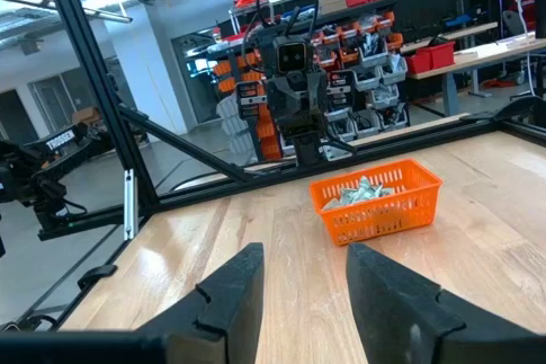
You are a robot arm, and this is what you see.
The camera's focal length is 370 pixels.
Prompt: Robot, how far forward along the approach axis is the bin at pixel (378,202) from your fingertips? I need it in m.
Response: Roughly 0.302 meters.

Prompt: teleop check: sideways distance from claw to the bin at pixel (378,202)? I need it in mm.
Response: Right 116 millimeters.

